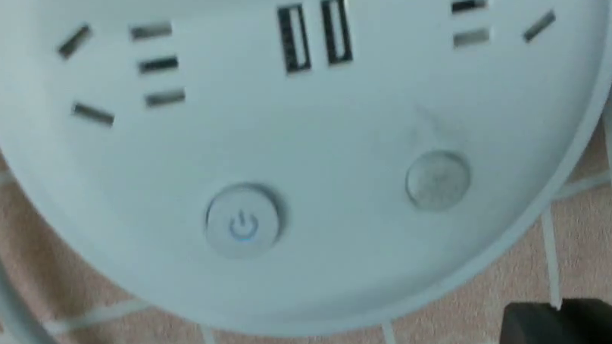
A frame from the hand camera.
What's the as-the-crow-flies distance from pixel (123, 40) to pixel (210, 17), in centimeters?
About 1.8 centimeters, straight-line.
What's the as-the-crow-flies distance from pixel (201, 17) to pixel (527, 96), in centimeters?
About 7.3 centimeters, straight-line.
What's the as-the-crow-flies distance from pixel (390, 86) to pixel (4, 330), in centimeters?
About 11.8 centimeters, straight-line.
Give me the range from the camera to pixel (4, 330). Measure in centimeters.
It's about 17.8 centimeters away.
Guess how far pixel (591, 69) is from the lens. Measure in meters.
Its depth is about 0.154 meters.
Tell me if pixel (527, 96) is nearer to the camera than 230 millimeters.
yes
